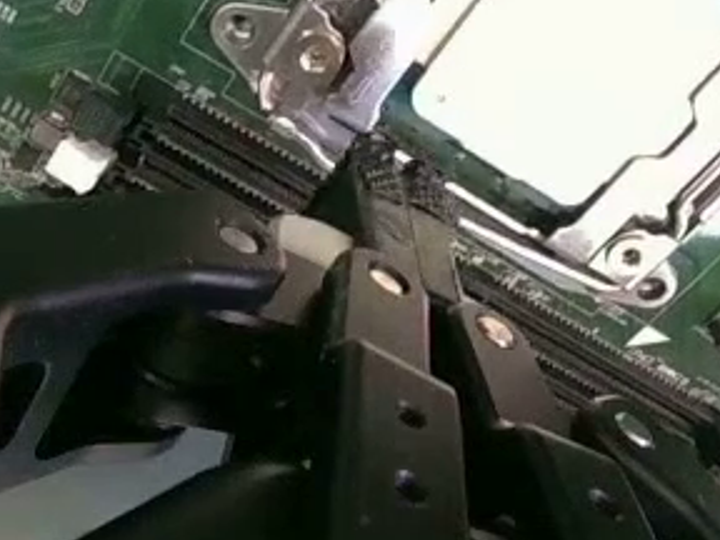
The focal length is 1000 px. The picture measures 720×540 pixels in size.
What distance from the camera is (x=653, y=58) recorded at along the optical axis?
0.16 meters

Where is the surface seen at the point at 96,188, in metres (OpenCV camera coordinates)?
(-0.045, -0.014, 0.167)

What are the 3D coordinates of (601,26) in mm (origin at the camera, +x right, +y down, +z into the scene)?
(38, -39, 158)

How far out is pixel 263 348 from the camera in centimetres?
11.1

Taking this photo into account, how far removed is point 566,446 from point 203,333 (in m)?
0.04

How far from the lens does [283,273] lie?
11.2 centimetres

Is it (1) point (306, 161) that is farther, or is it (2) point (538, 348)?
(2) point (538, 348)

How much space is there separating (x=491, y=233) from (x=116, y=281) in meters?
0.10

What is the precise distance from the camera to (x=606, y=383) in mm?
207

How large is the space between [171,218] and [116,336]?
1.4cm

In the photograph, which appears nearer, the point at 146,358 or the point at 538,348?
the point at 146,358

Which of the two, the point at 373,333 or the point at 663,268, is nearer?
the point at 373,333

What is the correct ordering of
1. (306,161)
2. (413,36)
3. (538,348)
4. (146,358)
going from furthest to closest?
(538,348) → (306,161) → (413,36) → (146,358)

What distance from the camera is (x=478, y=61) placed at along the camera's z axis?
0.16 m

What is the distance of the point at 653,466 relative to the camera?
11.3 centimetres

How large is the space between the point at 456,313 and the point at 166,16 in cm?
7.5

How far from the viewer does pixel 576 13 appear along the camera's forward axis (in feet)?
0.52

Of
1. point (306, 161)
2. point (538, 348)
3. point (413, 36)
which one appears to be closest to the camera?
point (413, 36)

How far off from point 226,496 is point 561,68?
10.5 cm

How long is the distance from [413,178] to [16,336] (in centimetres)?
8.4

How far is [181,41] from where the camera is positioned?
16.6 cm

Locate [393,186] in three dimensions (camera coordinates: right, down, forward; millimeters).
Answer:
(5, -13, 150)

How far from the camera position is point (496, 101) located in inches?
6.50
